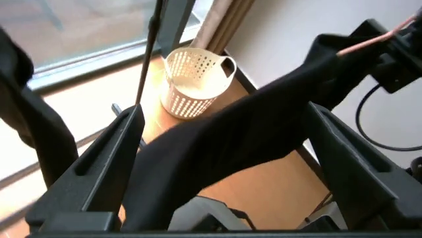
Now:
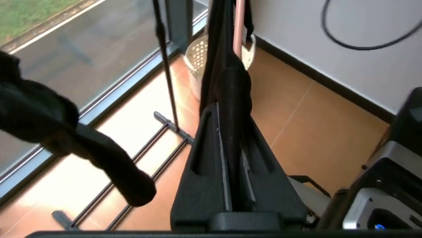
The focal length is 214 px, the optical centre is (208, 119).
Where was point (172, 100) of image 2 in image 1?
[139, 97]
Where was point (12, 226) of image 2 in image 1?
out of view
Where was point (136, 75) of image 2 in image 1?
[107, 58]
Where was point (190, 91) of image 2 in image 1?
[159, 95]
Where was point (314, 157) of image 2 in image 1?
[256, 195]
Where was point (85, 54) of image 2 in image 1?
[57, 15]
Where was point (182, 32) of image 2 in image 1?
[170, 36]
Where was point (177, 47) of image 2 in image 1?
[159, 47]
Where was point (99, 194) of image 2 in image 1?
[13, 175]
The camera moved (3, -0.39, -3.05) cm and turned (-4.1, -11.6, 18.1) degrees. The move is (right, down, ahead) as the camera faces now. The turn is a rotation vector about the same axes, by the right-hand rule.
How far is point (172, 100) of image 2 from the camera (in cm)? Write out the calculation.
Match in image 1: (139, 97)
Lens distortion: small
With the camera's turn undone = (139, 97) rotated by (4.1, 11.6, -18.1) degrees = (178, 98)
Parallax in x = 178 - 172 = 6 px, too small to triangulate
Estimated depth ≈ 100.3 cm
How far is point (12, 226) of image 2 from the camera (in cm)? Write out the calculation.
Match in image 1: out of view, so can't triangulate
Estimated depth ≈ 108.6 cm
